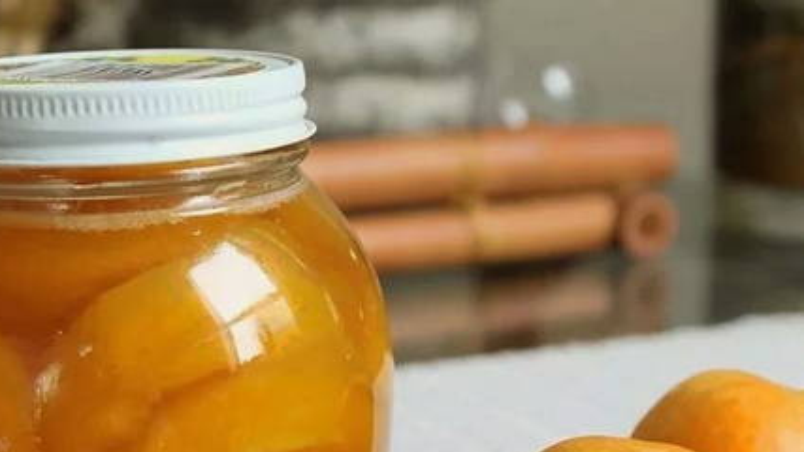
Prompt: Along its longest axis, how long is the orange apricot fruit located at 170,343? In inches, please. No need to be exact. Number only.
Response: 2

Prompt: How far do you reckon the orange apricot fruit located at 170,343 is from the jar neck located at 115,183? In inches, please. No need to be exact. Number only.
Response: 1

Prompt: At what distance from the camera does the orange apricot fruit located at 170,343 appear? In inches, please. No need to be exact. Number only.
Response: 16

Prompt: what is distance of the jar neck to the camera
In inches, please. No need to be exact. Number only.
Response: 17

